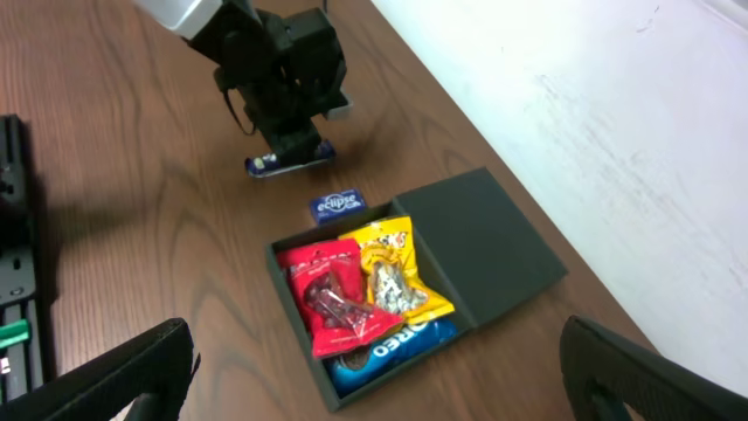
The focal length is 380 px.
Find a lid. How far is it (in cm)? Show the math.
Location: (499, 264)
Opposite edges: (445, 180), (522, 301)
Apparent size = √((522 - 445)² + (301 - 180)²) = 143 px
Real size ≈ 19.9 cm
Distance = focal length · real size / apparent size = 380 · 19.9 / 143 = 52.9 cm
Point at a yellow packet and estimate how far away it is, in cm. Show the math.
Location: (399, 292)
Opposite edges: (375, 221), (418, 322)
Apparent size = √((418 - 375)² + (322 - 221)²) = 110 px
Real size ≈ 14.6 cm
Distance = focal length · real size / apparent size = 380 · 14.6 / 110 = 50.4 cm
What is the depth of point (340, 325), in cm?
41.9
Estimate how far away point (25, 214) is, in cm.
46.1
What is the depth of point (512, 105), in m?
0.731
